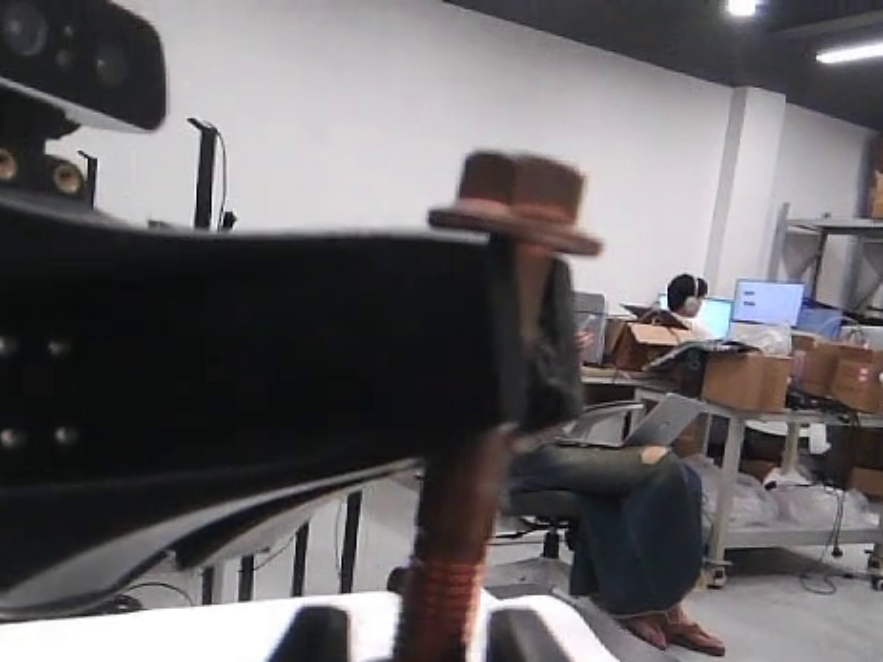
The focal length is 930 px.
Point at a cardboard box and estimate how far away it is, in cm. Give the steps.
Pixel: (859, 390)
Opposite edges: (870, 412), (875, 350)
Span in pixels = sqrt((875 - 870)**2 + (412 - 350)**2) = 62 px
Actual span ~ 24.6 cm
Depth = focal length * actual span / span in pixels = 930 * 24.6 / 62 = 369.0 cm
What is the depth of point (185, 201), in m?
4.069
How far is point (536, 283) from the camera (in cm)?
10.5
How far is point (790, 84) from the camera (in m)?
6.108
